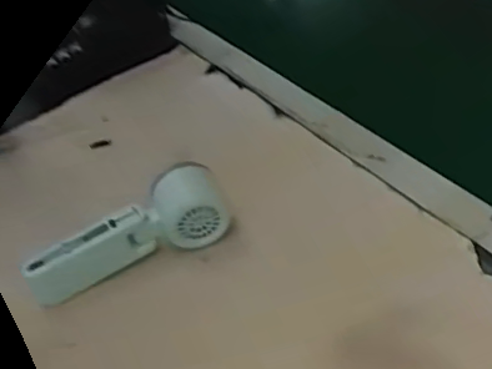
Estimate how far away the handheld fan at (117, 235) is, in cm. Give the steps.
Opposite edges: (35, 297), (218, 188)
True span ~ 18.5 cm
Span in the image = sqrt((218 - 35)**2 + (297 - 188)**2) = 213 px
Focal length ~ 700 px
Depth = focal length * true span / span in the image = 700 * 18.5 / 213 = 60.8 cm
